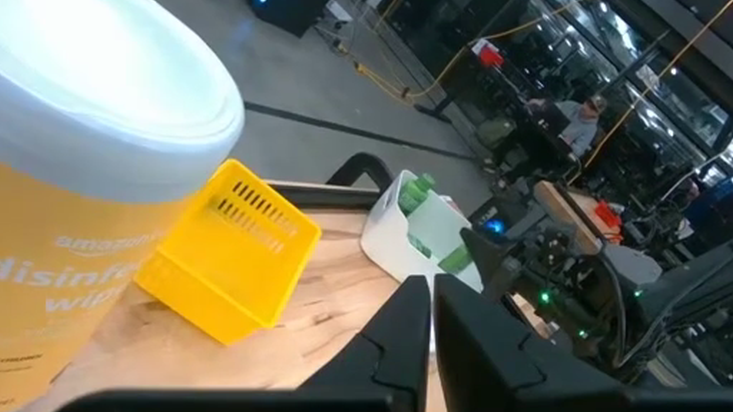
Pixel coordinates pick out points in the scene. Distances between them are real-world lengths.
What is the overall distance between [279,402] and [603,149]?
4080mm

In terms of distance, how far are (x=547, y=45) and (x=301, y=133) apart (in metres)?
2.584

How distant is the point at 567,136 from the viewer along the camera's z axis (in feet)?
12.274

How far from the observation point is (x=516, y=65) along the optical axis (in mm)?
4184

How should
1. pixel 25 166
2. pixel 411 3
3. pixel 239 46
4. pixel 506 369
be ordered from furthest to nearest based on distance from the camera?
1. pixel 411 3
2. pixel 239 46
3. pixel 25 166
4. pixel 506 369

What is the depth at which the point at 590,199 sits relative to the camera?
2316mm

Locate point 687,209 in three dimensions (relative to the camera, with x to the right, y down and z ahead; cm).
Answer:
(188.7, 2.0, 260.1)

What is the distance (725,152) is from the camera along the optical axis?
3.233 metres

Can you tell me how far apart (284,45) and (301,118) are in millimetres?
929

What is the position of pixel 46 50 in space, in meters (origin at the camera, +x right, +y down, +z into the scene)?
(-0.096, -0.047, 0.144)

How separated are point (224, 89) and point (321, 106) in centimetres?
303.6

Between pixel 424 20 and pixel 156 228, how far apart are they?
200.97 inches

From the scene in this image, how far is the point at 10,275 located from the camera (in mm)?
171

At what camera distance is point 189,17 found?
2.762 metres

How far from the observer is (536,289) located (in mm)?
555

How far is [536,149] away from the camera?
4097mm

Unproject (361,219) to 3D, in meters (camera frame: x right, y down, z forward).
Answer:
(-0.006, 0.019, 0.666)

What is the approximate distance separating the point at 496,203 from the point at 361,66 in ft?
7.446

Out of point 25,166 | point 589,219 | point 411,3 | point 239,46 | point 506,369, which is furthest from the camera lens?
point 411,3

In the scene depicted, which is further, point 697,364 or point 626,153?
point 626,153

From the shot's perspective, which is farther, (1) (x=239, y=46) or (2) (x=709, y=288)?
(1) (x=239, y=46)

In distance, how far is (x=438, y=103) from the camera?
4.787 m

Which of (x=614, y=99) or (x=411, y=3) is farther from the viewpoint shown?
(x=411, y=3)
